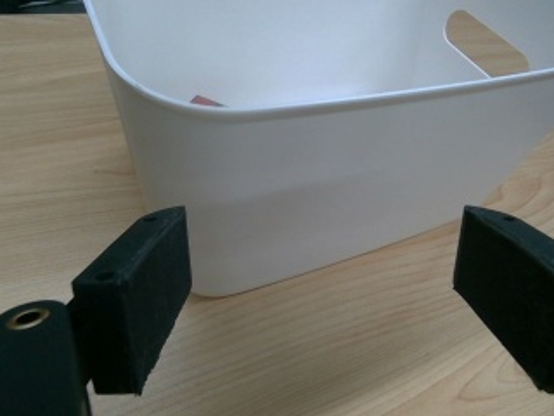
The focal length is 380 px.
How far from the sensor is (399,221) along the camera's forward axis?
0.746 feet

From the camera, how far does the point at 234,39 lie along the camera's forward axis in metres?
0.285

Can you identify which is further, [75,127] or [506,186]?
[506,186]

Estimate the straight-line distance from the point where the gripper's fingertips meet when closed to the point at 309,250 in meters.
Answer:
0.097

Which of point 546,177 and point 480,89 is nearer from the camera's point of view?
point 480,89

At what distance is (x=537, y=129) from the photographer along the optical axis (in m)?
0.202

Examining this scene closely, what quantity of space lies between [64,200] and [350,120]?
21.6 cm

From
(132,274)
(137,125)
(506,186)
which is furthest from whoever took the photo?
(506,186)

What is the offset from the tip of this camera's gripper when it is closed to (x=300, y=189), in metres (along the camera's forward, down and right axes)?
(0.040, -0.015, -0.003)

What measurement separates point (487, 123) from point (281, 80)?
199 mm

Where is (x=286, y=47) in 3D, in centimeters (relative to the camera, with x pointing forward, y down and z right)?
(30.9, -13.2, 0.8)

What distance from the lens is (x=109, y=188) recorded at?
0.271 m

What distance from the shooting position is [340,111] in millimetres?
123

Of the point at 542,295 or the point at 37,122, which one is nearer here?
the point at 542,295

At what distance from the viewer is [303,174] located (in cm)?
14.5

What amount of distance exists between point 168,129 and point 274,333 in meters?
0.149

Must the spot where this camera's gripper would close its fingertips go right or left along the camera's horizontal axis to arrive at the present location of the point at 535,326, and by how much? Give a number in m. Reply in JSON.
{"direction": "right", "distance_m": 0.038}

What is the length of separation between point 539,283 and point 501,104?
0.382 feet

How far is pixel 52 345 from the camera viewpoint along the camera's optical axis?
0.057 m

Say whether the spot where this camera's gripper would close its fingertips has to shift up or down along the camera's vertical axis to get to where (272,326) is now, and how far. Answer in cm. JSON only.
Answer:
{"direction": "down", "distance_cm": 6.3}

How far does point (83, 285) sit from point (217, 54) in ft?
0.847

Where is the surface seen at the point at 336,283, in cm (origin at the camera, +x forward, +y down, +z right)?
(24.9, 5.0, 4.0)

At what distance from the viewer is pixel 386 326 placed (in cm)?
23.5

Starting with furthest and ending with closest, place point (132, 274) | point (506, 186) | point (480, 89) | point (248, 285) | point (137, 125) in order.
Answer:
point (506, 186) → point (248, 285) → point (480, 89) → point (137, 125) → point (132, 274)

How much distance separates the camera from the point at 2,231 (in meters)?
0.238

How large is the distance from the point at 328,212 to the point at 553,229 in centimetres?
24.5

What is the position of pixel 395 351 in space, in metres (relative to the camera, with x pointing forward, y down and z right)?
(0.226, 0.087, 0.072)
